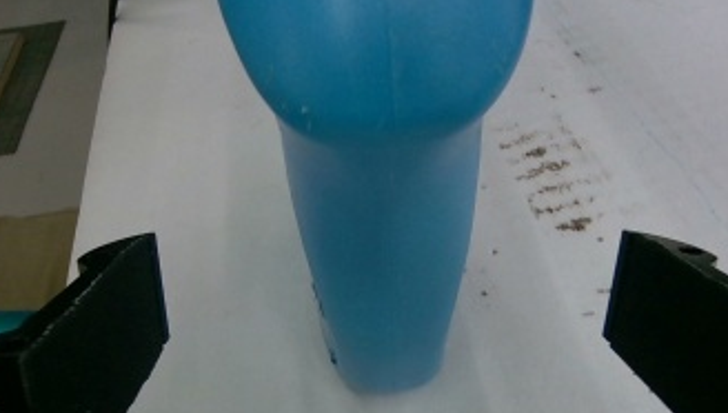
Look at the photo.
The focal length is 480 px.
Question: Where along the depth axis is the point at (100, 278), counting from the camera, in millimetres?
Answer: about 76 millimetres

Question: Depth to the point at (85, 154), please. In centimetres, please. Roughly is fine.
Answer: about 120 centimetres

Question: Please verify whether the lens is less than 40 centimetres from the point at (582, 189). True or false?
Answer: true

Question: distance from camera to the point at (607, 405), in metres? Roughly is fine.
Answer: about 0.18 metres

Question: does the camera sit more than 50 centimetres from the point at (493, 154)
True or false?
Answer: false

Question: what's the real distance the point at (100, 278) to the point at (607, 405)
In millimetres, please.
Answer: about 177 millimetres

